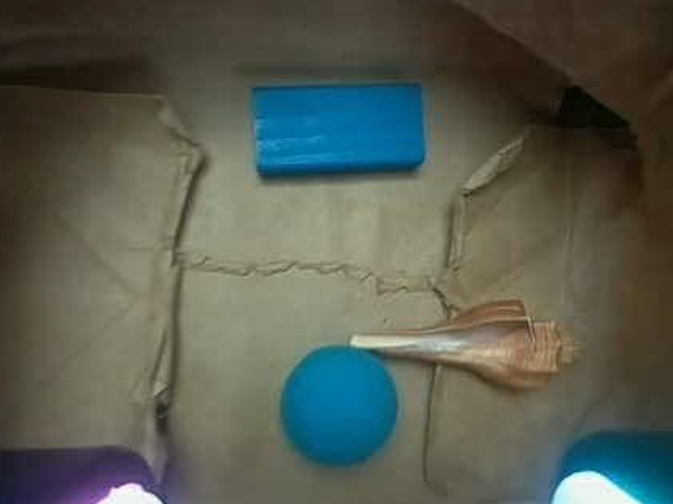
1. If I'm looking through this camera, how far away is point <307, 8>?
18.2cm
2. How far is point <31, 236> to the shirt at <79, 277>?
I can't find the shirt in this picture.
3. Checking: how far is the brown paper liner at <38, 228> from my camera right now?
18.4cm
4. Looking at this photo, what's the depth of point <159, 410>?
18.3cm
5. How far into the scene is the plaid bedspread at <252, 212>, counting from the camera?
I don't see a plaid bedspread.
